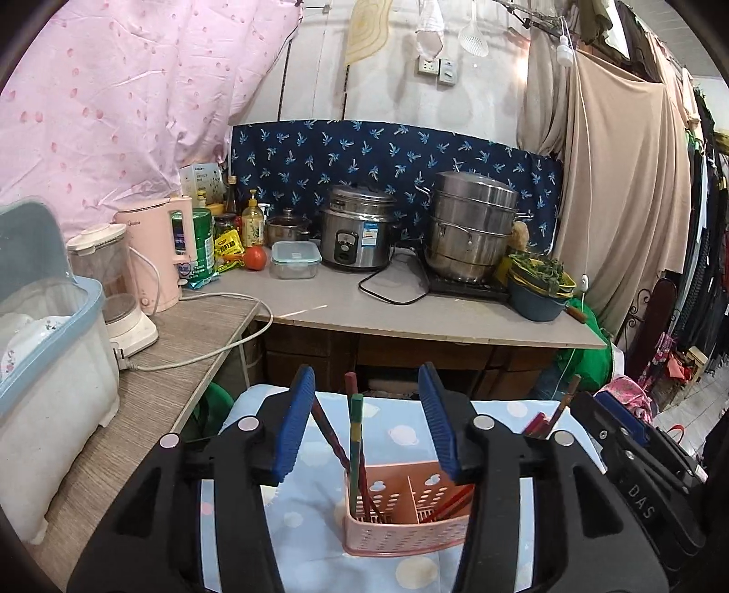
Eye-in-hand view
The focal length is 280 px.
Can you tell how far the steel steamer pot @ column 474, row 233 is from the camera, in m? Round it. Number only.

0.75

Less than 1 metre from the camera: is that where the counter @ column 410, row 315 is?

Yes

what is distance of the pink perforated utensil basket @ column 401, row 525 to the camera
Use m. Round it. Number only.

0.17

